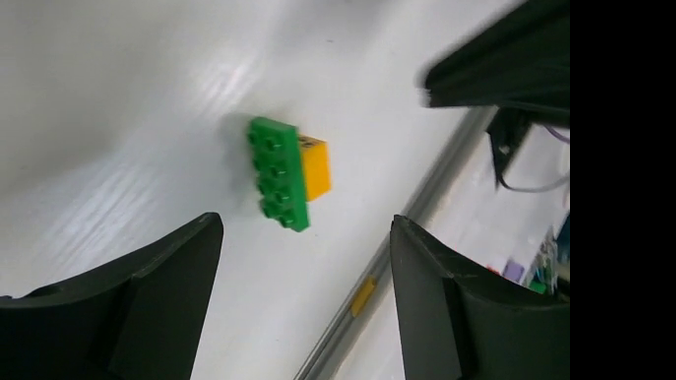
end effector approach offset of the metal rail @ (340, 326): 1.5 inches
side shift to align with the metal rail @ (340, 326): Right: 1.1 inches
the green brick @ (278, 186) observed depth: 8.7 inches
